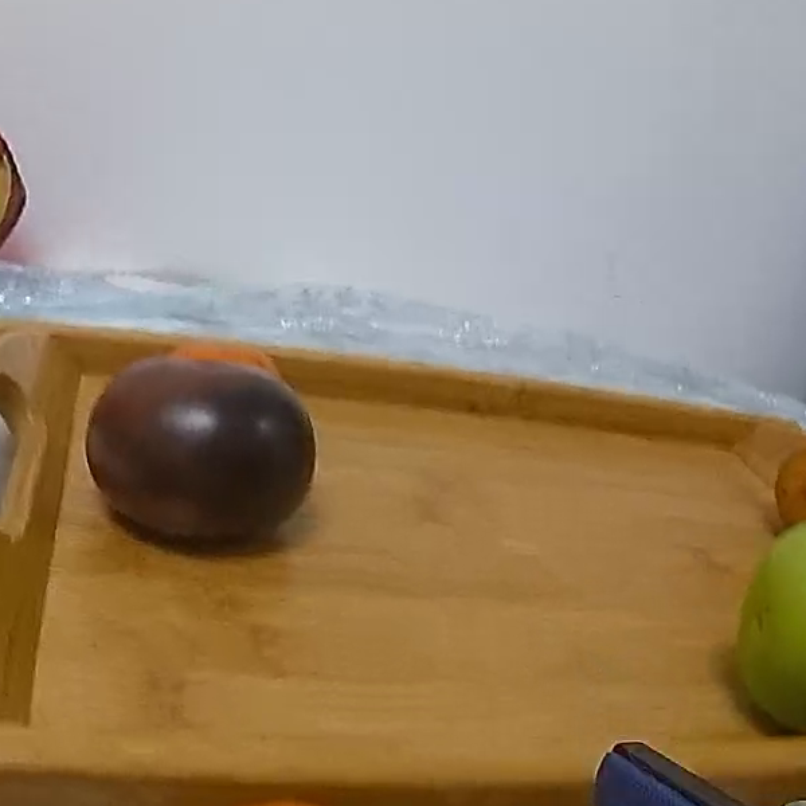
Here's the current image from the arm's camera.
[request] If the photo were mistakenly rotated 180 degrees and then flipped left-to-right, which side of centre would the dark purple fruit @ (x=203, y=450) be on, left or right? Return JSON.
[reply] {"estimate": "left"}
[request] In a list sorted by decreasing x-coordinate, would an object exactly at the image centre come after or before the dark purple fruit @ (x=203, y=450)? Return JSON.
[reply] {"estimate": "before"}
